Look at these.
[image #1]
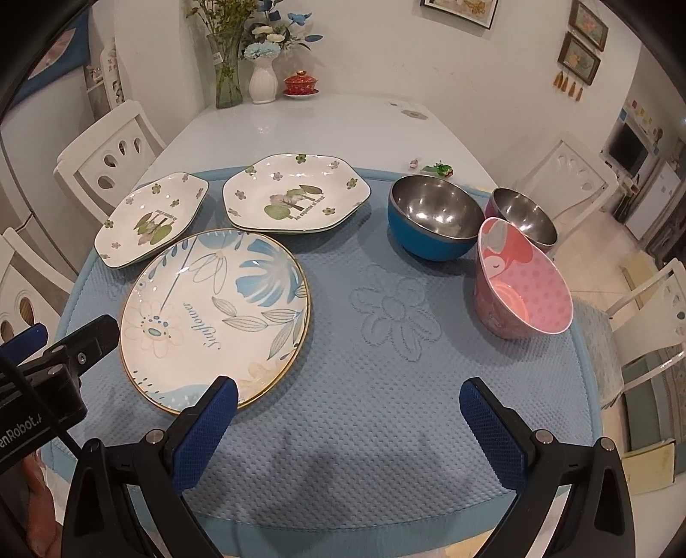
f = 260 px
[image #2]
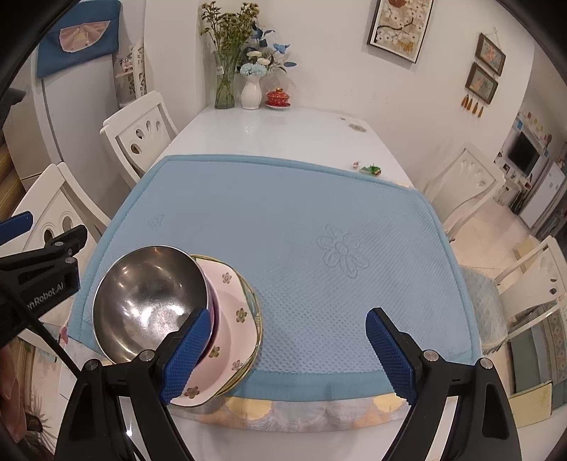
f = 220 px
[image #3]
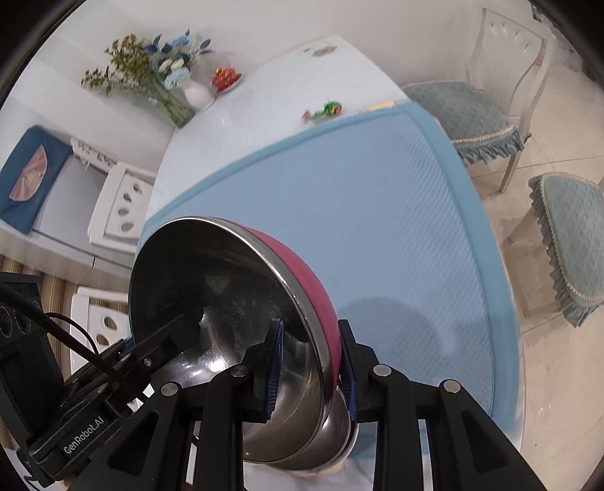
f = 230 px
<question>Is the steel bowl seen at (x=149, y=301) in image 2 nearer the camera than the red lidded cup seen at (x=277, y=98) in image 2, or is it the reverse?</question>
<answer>The steel bowl is closer.</answer>
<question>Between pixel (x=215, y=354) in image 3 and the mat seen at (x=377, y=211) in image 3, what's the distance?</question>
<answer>They're about 22.5 cm apart.</answer>
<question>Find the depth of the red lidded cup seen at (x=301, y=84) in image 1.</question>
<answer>Somewhere near 55.5 cm.</answer>
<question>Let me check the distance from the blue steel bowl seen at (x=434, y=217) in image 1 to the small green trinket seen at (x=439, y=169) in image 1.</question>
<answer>Straight line: 18.2 cm.</answer>
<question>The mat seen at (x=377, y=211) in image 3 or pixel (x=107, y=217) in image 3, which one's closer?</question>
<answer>Pretty sure it's the mat seen at (x=377, y=211) in image 3.</answer>
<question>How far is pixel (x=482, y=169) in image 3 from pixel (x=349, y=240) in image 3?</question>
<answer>Somewhere around 108.9 cm.</answer>
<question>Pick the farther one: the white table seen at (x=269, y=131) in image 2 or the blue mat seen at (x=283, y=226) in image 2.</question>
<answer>The farther one is the white table.</answer>
